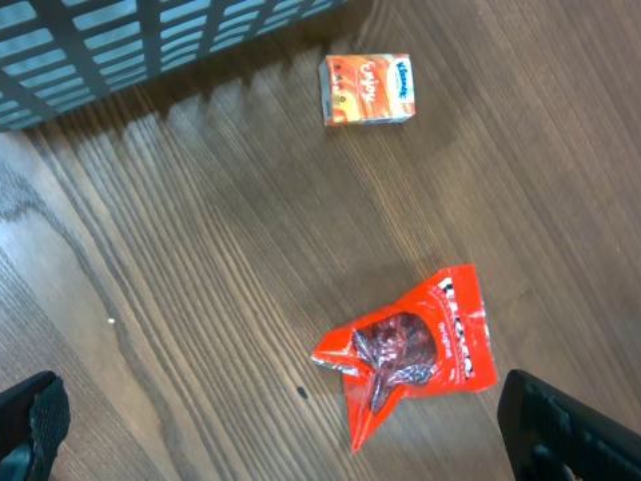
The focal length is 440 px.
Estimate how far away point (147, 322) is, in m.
0.339
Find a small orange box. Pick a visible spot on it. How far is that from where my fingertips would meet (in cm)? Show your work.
Where the fingertips would meet: pixel (279, 395), depth ≈ 9.5 cm
Small orange box: pixel (367, 80), depth ≈ 34.6 cm
Ahead = object depth − fingertip depth = 34.6 − 9.5 = 25.1 cm
Right of the fingertips ≈ 6.8 cm
Down from the fingertips ≈ -16.2 cm
Total distance = √(ahead² + right² + down²) = √(25.1² + 6.8² + (-16.2)²) = 30.6 cm
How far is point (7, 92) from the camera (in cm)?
21.0
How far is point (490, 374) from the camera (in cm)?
38.2
